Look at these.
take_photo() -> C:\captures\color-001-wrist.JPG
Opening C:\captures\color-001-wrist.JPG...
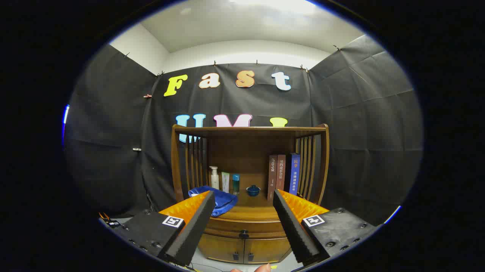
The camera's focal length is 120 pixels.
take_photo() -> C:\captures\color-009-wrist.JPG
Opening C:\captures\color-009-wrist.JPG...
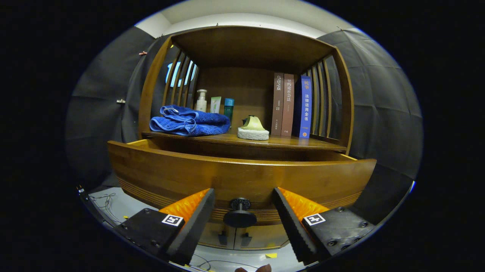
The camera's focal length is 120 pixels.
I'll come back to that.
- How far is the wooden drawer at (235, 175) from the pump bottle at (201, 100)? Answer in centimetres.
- 43.1 centimetres
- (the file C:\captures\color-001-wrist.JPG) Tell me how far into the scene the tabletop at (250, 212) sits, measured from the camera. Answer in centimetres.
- 43.1 centimetres
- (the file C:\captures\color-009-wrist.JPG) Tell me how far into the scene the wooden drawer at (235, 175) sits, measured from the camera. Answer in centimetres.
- 13.6 centimetres
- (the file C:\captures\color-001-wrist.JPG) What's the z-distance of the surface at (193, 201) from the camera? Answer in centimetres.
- 10.8 centimetres
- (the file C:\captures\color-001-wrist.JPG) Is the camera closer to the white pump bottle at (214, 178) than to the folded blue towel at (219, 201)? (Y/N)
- N
